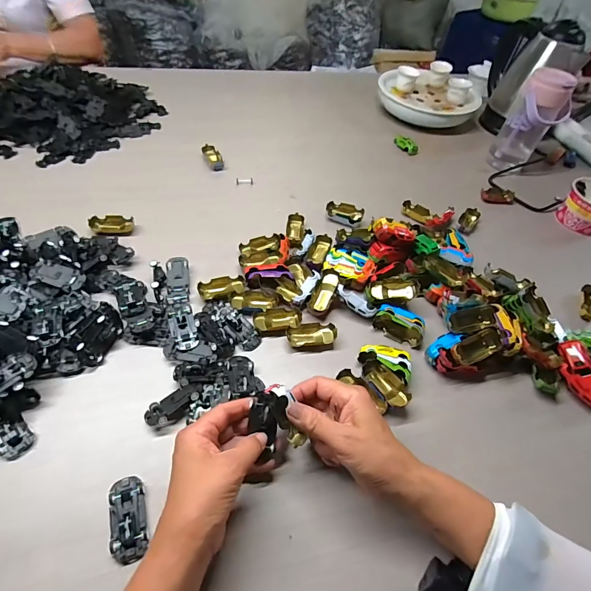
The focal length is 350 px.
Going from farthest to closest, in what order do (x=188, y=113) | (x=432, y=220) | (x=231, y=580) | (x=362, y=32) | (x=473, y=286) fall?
1. (x=362, y=32)
2. (x=188, y=113)
3. (x=432, y=220)
4. (x=473, y=286)
5. (x=231, y=580)

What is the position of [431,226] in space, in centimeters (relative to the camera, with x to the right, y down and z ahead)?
(23.5, -11.9, 60.9)

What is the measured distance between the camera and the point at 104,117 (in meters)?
0.716

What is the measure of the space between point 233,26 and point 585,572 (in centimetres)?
250.5

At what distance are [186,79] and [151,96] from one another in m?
0.112

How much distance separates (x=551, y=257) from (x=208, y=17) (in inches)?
79.84

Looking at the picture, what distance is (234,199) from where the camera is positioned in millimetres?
647

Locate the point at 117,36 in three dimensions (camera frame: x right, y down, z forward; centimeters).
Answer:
(-90.8, -132.3, 180.3)

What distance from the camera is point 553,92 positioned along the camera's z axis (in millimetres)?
639

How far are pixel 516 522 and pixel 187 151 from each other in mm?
740

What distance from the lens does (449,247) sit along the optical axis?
56.4 centimetres

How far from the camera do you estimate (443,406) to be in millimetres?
441

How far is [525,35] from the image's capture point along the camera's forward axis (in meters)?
0.799

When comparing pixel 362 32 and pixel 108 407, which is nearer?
pixel 108 407

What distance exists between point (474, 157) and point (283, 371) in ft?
2.201

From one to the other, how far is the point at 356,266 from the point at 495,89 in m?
0.719

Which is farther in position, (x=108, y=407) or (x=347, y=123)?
(x=347, y=123)

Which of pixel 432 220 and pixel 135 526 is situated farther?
pixel 432 220

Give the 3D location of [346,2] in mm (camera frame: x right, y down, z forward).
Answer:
(268, -1538, 1853)

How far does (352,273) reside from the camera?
511mm

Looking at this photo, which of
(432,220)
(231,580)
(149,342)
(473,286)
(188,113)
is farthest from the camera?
(188,113)

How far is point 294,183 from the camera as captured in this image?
0.680 m

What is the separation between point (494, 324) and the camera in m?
0.456
